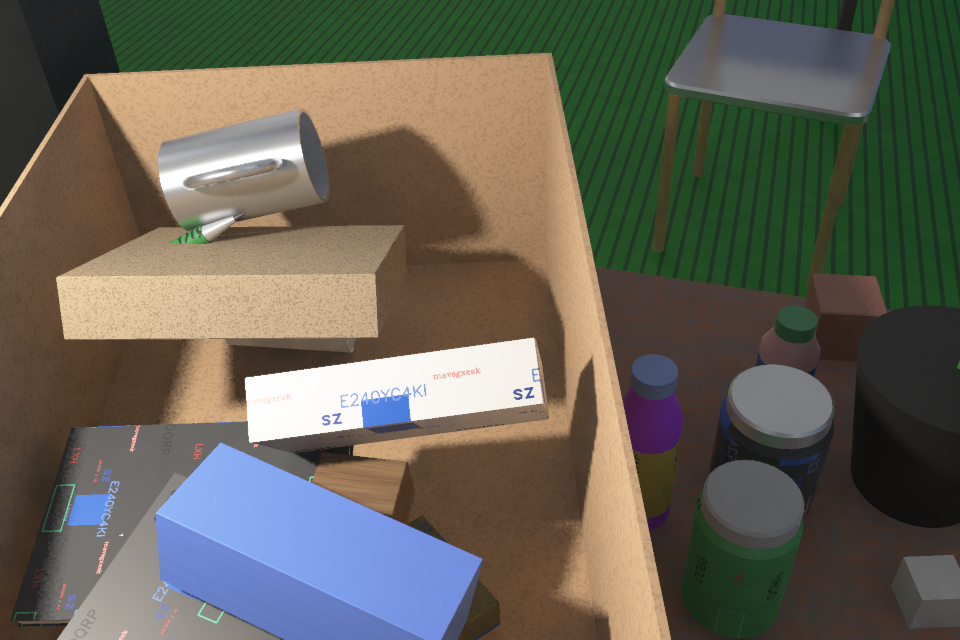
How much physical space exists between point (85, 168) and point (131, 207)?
0.103 m

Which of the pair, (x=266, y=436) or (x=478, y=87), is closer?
(x=266, y=436)

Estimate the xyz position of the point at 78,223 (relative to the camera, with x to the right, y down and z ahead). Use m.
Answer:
(-0.328, -0.079, 0.777)

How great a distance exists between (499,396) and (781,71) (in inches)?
71.15

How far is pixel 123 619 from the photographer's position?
540 mm

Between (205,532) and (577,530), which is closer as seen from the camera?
(205,532)

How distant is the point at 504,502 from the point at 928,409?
303 millimetres

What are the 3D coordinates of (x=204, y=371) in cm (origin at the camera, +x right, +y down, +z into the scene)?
(-24.4, 4.6, 84.3)

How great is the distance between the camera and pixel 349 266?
2.110 ft

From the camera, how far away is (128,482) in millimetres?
643

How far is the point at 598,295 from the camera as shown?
562mm

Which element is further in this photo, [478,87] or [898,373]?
[478,87]

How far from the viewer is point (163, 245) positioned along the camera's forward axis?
2.387 feet

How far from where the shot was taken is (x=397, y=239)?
0.746 meters

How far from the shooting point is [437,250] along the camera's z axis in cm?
94.1

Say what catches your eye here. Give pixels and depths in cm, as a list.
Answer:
- bottle (654, 431): 63.3 cm
- jar (777, 424): 63.7 cm

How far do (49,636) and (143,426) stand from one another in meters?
0.153

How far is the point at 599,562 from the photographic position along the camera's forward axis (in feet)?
1.960
